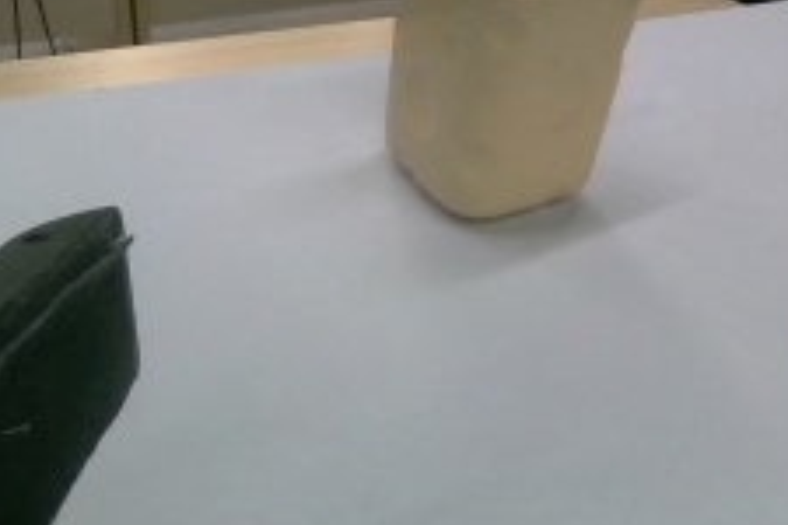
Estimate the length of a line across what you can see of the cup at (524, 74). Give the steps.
Real size ~ 9.4 cm
Edges: (394, 60), (613, 85)
Size in pixels = sqrt((613 - 394)**2 + (85 - 60)**2) = 220 px
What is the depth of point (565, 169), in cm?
33.8
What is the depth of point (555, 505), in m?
0.221
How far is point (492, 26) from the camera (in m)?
0.281
